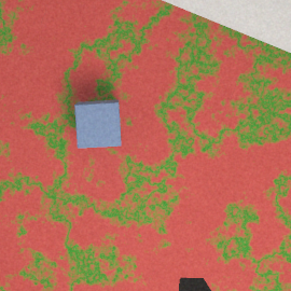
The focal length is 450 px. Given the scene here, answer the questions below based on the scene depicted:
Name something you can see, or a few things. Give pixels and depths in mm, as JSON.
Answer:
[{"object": "block", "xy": [98, 124], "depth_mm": 376}]

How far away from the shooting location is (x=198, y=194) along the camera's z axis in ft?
1.408

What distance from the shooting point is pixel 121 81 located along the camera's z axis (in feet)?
1.340

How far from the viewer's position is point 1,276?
432 mm

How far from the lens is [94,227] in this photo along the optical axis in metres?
0.429

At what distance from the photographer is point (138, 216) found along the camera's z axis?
43.0cm
